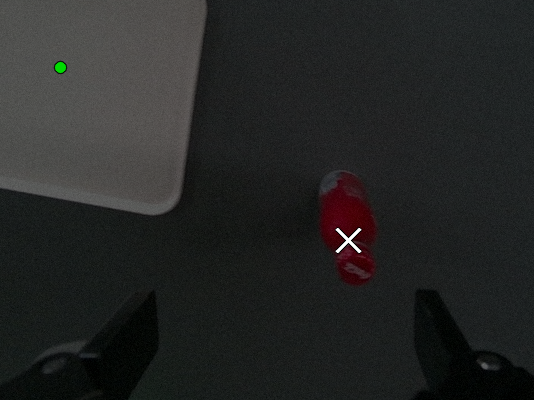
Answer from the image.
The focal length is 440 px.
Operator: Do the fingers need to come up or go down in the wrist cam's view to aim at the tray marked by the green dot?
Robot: up
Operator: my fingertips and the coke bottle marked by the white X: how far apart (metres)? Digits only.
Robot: 0.200
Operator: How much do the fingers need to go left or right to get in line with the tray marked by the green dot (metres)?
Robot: left 0.259
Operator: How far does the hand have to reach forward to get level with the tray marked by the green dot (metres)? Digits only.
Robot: 0.325
